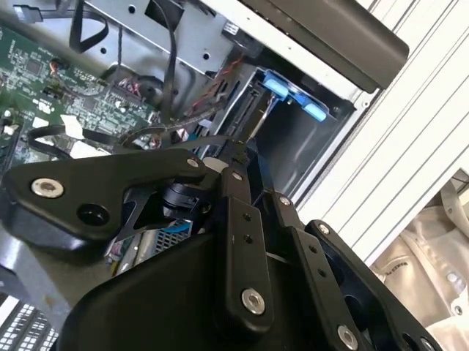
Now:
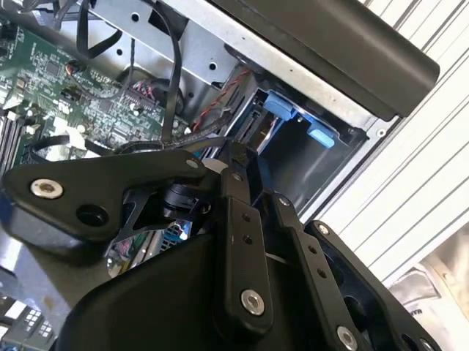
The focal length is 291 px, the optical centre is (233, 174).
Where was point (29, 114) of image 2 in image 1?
[6, 114]
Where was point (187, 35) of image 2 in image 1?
[182, 27]
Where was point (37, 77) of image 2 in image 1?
[16, 75]
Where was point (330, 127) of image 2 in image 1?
[320, 103]
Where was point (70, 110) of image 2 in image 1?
[52, 109]
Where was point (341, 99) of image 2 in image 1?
[332, 74]
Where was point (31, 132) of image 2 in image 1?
[10, 133]
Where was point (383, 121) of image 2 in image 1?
[367, 93]
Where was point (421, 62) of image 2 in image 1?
[395, 42]
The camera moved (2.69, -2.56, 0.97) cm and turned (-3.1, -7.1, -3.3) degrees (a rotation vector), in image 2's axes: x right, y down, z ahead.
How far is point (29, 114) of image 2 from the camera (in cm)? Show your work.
In image 1: (6, 114)
Lens distortion: small
Corrected for the turn = (6, 114) rotated by (3.1, 7.1, 3.3) degrees = (61, 92)
Disparity in x = 61 − 29 = 32 px
Pixels from centre = 61 − 233 = -172 px
Depth = (focal length × move right − pixels from centre × move ahead) ÷ disparity = (291 × 2.69 − (-172) × 0.97) ÷ 32 = (782.79 − (-166.84)) ÷ 32 = 949.63 ÷ 32 = 29.7 cm
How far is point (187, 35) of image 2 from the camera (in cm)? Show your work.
In image 1: (182, 27)
Lens distortion: small
Corrected for the turn = (182, 27) rotated by (3.1, 7.1, 3.3) degrees = (227, 7)
Disparity in x = 227 − 187 = 40 px
Pixels from centre = 227 − 233 = -6 px
Depth = (focal length × move right − pixels from centre × move ahead) ÷ disparity = (291 × 2.69 − (-6) × 0.97) ÷ 40 = (782.79 − (-5.82)) ÷ 40 = 788.61 ÷ 40 = 19.7 cm
